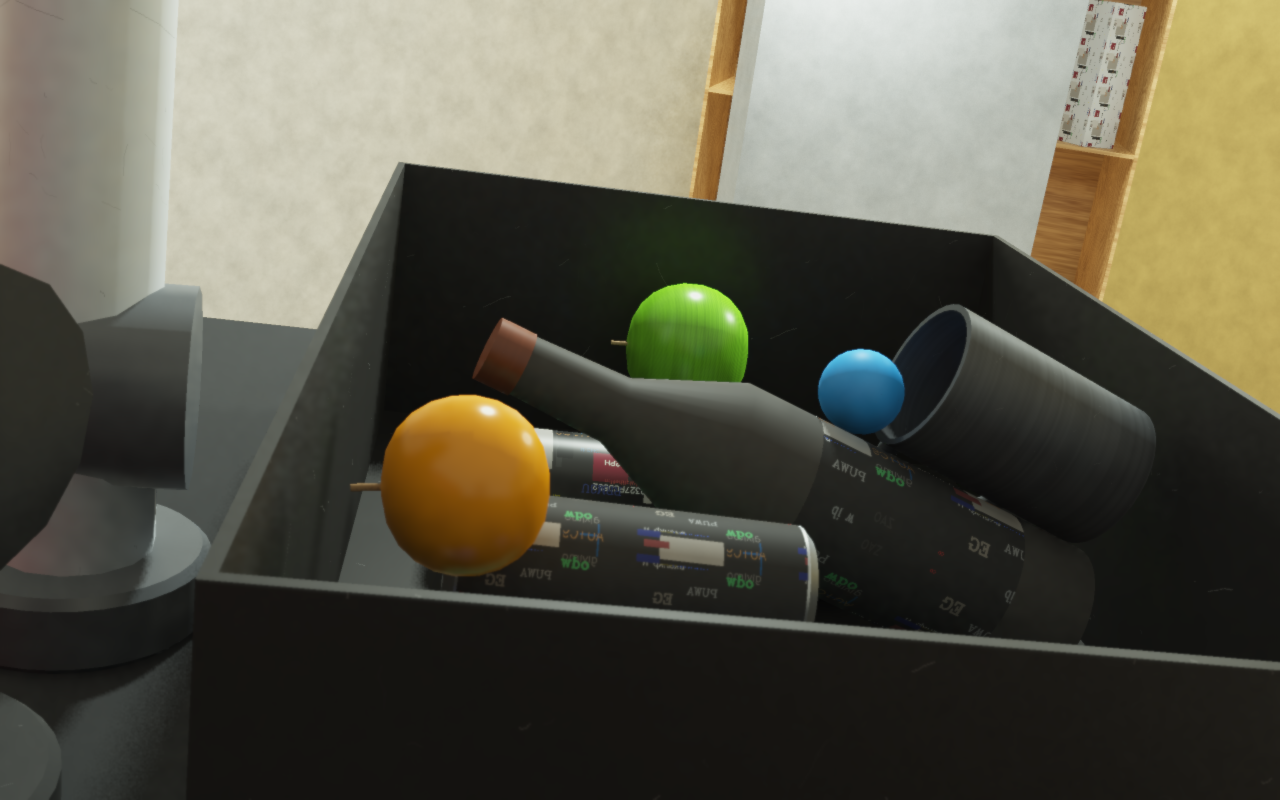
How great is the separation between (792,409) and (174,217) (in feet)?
9.108

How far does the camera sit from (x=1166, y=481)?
2.197 feet

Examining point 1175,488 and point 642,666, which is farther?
point 1175,488

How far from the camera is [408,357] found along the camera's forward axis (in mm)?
920

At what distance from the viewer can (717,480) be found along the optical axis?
1.977 ft

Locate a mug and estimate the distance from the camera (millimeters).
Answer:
(1018,427), 619 millimeters

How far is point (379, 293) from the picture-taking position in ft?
2.521

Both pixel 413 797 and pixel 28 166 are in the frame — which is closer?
pixel 413 797

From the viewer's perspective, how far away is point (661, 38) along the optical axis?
369.5 centimetres

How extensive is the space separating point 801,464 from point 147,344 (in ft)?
0.919

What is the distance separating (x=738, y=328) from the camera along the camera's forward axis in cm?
84.5

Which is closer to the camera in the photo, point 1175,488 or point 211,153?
point 1175,488

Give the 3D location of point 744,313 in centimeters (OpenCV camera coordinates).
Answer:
(7.0, -5.8, 93.1)

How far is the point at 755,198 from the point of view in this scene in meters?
1.981

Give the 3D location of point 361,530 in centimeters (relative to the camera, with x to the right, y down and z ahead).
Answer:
(-15.0, 7.0, 74.7)

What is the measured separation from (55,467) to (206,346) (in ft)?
2.000

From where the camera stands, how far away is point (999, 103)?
1966 millimetres

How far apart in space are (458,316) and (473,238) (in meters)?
0.053
